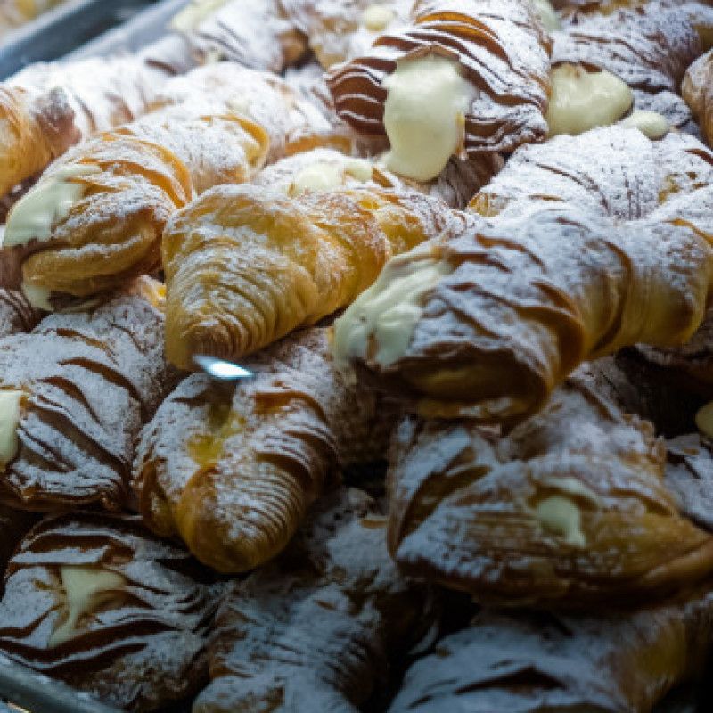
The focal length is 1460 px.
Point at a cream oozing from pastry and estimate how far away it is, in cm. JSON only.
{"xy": [425, 115], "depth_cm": 57.7}
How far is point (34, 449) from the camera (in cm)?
50.4
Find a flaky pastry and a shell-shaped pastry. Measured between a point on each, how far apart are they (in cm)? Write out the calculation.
Flaky pastry: pixel (253, 452), depth ≈ 45.7 cm
Shell-shaped pastry: pixel (281, 260), depth ≈ 48.2 cm
Offset across the image ≈ 6.2 cm
Depth offset = 48.2 − 45.7 = 2.5 cm
Distance = √(offset across the image² + depth offset²) = √(6.2² + 2.5²) = 6.7 cm
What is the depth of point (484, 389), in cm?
42.7
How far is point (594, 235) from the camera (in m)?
0.444
